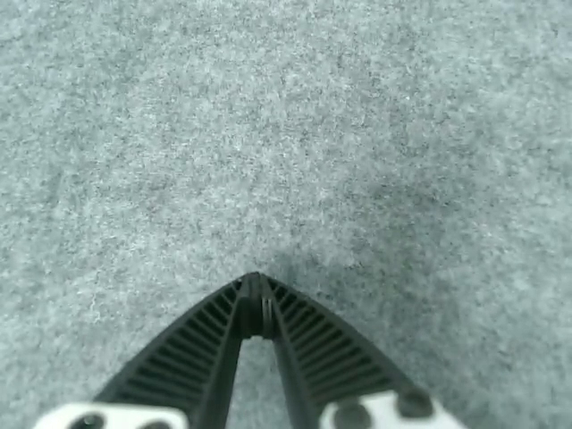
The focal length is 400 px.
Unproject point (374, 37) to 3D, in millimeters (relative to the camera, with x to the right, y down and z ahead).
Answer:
(43, -84, 191)

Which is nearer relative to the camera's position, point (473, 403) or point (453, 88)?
point (473, 403)

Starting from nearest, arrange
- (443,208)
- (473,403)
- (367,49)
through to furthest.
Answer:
1. (473,403)
2. (443,208)
3. (367,49)

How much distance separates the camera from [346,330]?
0.325ft

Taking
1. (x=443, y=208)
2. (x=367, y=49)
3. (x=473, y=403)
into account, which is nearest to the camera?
(x=473, y=403)

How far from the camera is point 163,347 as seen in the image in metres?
0.09

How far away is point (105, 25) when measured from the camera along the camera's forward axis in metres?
0.19

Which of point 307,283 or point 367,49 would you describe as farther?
point 367,49

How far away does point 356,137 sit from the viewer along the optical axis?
17.5 cm

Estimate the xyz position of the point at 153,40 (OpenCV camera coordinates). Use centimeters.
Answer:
(-6.1, -8.1, 18.8)

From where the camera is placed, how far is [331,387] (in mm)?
82

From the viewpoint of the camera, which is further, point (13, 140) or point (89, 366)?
point (13, 140)

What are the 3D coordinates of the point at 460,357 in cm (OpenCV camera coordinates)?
(6.5, 5.2, 15.0)

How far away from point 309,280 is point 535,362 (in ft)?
0.29

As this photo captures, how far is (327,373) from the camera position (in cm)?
8.7

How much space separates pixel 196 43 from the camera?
0.19 m

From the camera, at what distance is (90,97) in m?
0.18

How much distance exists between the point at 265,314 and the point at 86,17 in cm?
16.9

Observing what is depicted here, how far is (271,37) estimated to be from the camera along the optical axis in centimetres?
19.0

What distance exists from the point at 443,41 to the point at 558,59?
0.177ft

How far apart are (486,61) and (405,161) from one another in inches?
2.58

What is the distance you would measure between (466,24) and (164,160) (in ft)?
0.51

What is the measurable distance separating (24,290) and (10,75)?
0.10m
